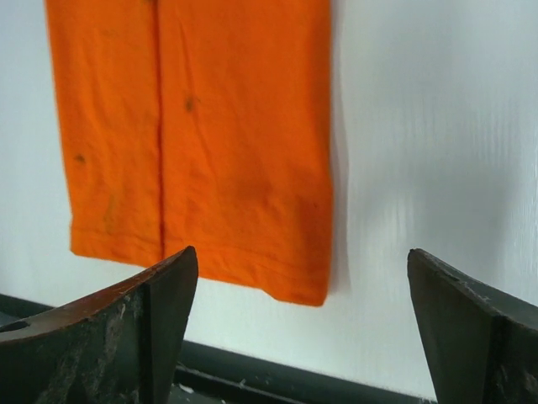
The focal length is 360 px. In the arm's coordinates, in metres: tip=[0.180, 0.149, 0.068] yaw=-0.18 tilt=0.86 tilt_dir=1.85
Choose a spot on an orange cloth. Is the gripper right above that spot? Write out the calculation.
Orange cloth: pixel (193, 77)
Going straight down, the gripper lands at: (349, 231)
Offset right in the picture ~ -0.100 m
Offset up in the picture ~ 0.088 m
Picture right, in the arm's axes = (cos(yaw), sin(yaw)) = (cos(-0.18), sin(-0.18)) = (0.984, -0.179)
Picture up, in the arm's axes = (-sin(yaw), cos(yaw)) = (0.179, 0.984)
Move = offset right * picture right + offset up * picture up = -0.100 * (0.984, -0.179) + 0.088 * (0.179, 0.984) = (-0.083, 0.104) m
New position = tip + move = (0.180, 0.149) + (-0.083, 0.104) = (0.097, 0.253) m
Length of the move = sqrt((-0.083)**2 + 0.104**2) = 0.133 m
Lined up (within 0.02 m)? 0.133 >= 0.02, so no
